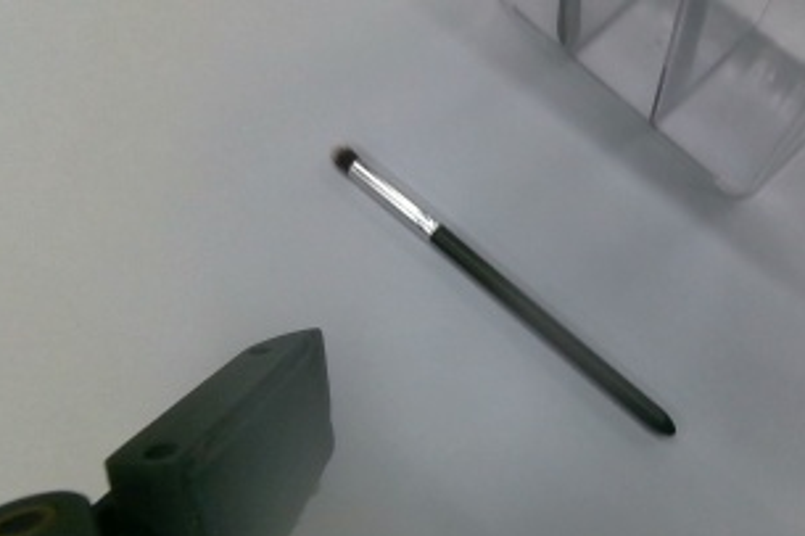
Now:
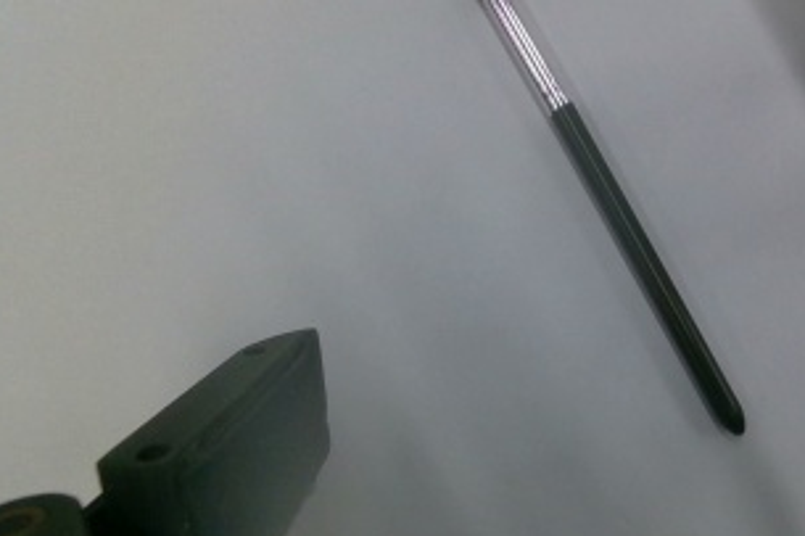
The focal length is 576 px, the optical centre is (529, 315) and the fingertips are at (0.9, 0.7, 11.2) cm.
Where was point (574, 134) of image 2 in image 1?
[454, 249]
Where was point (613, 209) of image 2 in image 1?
[499, 289]
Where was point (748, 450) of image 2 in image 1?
[683, 450]
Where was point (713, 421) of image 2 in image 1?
[642, 427]
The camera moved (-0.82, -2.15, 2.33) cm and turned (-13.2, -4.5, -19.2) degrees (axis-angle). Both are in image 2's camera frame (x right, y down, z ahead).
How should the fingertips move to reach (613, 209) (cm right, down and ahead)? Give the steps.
Same point in image 1: (499, 289)
Lens distortion: small
Without the rotation = (499, 289) rotated by (13.2, 4.5, 19.2) degrees = (577, 153)
Disparity in y = 153 - 209 = -56 px
Pixels from centre = 153 - 315 = -162 px
Depth = (focal length · move down - pixels from centre · move ahead) / disparity = (576 · (-2.15) - (-162) · 2.33) / (-56) = (-1238.4 - (-377.46)) / (-56) = -860.94 / (-56) = 15.4 cm
Right of the camera = (x - centre x) · depth / focal length = (613 - 529) · 15.4 / 576 = 2.2 cm
Down from the camera = (y - centre y) · depth / focal length = (209 - 315) · 15.4 / 576 = -2.8 cm
Offset = (right, down, depth) - fingertips = (2.2, -2.8, 15.4) - (0.9, 0.7, 11.2) = (1.3, -3.5, 4.2) cm
Between the fingers? no
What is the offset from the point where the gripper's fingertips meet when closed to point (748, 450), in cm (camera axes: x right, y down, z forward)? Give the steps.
Same point in image 1: (683, 450)
Lens distortion: small
Without the rotation = (683, 450) rotated by (13.2, 4.5, 19.2) degrees = (694, 368)
Disparity in y = 368 - 450 = -82 px
Pixels from centre = 368 - 315 = 53 px
Depth = (focal length · move down - pixels from centre · move ahead) / disparity = (576 · (-2.15) - 53 · 2.33) / (-82) = (-1238.4 - 123.49) / (-82) = -1361.89 / (-82) = 16.6 cm
Right of the camera = (x - centre x) · depth / focal length = (748 - 529) · 16.6 / 576 = 6.3 cm
Down from the camera = (y - centre y) · depth / focal length = (450 - 315) · 16.6 / 576 = 3.9 cm
Offset = (right, down, depth) - fingertips = (6.3, 3.9, 16.6) - (0.9, 0.7, 11.2) = (5.4, 3.2, 5.4) cm
Between the fingers? no
